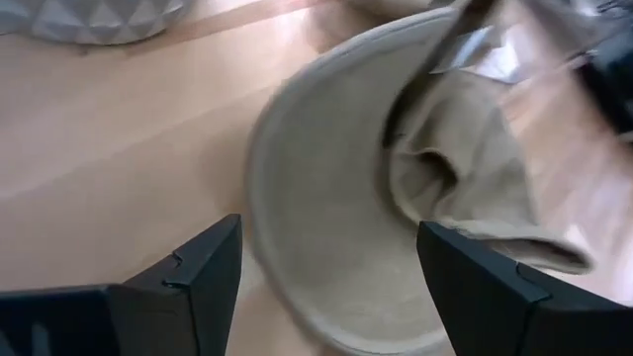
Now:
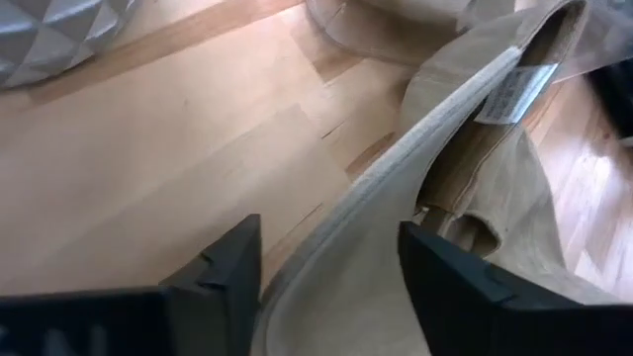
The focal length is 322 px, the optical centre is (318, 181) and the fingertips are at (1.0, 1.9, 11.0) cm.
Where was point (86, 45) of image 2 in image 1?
[161, 19]
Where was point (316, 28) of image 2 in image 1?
[320, 23]
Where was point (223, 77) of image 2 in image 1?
[250, 50]
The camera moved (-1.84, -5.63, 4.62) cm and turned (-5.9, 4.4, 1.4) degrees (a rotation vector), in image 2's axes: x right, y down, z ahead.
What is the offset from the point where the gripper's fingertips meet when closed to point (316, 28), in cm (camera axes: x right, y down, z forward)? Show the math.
Match in image 1: (320, 23)
Lens distortion: small
Without the rotation = (320, 23) rotated by (5.9, -4.4, -1.4) degrees = (290, -21)
Parallax in y = -21 - 28 = -49 px
Pixels from centre = -21 - 181 = -202 px
Depth = (focal length * move down - pixels from centre * move ahead) / parallax = (322 * (-5.63) - (-202) * 4.62) / (-49) = (-1812.86 - (-933.24)) / (-49) = -879.62 / (-49) = 18.0 cm
Right of the camera = (x - centre x) * depth / focal length = (316 - 318) * 18.0 / 322 = -0.1 cm
Down from the camera = (y - centre y) * depth / focal length = (28 - 181) * 18.0 / 322 = -8.6 cm
From the fingertips = (right, down, depth) - fingertips = (-0.1, -8.6, 18.0) - (1.0, 1.9, 11.0) = (-1.1, -10.5, 7.0) cm
Would the fingertips close on that exact spot? no
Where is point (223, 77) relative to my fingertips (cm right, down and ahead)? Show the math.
Match in image 1: (250, 50)
Lens distortion: small
Without the rotation = (250, 50) rotated by (5.9, -4.4, -1.4) degrees = (216, 8)
Parallax in y = 8 - 77 = -69 px
Pixels from centre = 8 - 181 = -173 px
Depth = (focal length * move down - pixels from centre * move ahead) / parallax = (322 * (-5.63) - (-173) * 4.62) / (-69) = (-1812.86 - (-799.26)) / (-69) = -1013.6 / (-69) = 14.7 cm
Right of the camera = (x - centre x) * depth / focal length = (223 - 318) * 14.7 / 322 = -4.3 cm
Down from the camera = (y - centre y) * depth / focal length = (77 - 181) * 14.7 / 322 = -4.7 cm
From the fingertips = (right, down, depth) - fingertips = (-4.3, -4.7, 14.7) - (1.0, 1.9, 11.0) = (-5.3, -6.6, 3.7) cm
Would the fingertips close on that exact spot? no
